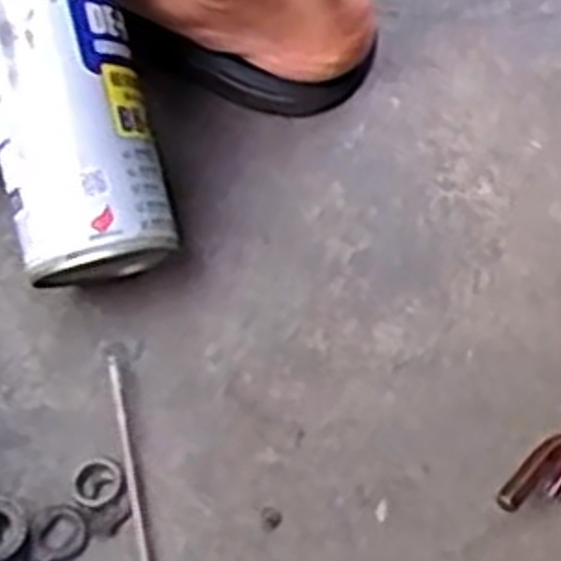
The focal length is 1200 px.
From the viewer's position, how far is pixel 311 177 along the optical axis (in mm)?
577

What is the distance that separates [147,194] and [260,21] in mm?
99

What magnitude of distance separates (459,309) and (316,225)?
78 mm

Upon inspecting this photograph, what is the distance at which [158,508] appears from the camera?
0.509m

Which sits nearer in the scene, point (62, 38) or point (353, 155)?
point (62, 38)

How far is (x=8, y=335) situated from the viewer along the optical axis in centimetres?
54.3

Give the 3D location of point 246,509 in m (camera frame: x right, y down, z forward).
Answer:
(-0.014, 0.096, 0.510)

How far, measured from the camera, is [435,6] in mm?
619

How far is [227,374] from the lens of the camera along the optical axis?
0.536 meters

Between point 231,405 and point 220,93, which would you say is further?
point 220,93

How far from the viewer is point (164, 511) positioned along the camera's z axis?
0.508 metres

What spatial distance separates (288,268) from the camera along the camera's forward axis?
0.556 meters

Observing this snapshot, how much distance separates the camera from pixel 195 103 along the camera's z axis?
1.937 ft

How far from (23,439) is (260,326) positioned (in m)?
0.112

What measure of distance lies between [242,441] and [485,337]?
120 mm

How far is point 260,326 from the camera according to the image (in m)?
0.543

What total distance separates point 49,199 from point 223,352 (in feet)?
0.340

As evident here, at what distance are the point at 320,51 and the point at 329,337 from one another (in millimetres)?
134

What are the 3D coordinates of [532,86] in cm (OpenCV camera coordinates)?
(12.7, -9.8, 59.5)

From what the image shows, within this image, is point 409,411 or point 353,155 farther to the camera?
point 353,155

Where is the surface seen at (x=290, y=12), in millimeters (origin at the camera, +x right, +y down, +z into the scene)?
(5, -120, 535)
